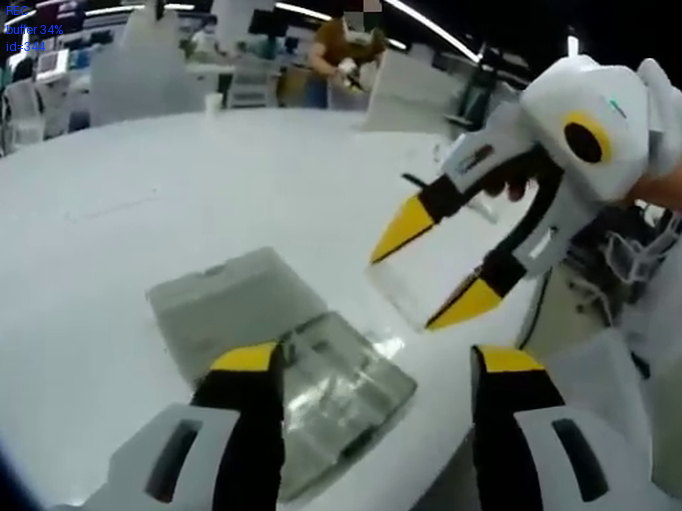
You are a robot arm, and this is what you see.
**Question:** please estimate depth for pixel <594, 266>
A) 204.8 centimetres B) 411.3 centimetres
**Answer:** A) 204.8 centimetres

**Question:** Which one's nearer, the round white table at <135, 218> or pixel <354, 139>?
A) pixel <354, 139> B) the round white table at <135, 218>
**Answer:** B) the round white table at <135, 218>

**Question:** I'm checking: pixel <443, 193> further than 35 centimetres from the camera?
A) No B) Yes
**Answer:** A) No

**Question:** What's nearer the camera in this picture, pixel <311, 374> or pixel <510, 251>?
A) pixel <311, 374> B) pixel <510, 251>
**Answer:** B) pixel <510, 251>

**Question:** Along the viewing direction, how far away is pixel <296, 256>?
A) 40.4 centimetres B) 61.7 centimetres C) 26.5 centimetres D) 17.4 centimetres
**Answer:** A) 40.4 centimetres

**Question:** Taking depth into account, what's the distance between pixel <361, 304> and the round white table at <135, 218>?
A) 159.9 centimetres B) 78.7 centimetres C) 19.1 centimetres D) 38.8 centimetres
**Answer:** D) 38.8 centimetres

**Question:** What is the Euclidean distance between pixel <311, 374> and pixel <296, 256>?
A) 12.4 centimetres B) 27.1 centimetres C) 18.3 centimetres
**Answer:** C) 18.3 centimetres

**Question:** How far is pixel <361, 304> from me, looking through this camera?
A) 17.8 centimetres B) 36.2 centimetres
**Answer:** B) 36.2 centimetres

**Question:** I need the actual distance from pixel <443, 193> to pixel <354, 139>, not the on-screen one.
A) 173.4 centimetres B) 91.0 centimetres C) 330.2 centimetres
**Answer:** B) 91.0 centimetres

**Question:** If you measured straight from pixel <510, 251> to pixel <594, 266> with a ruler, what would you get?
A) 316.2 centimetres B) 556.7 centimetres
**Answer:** A) 316.2 centimetres

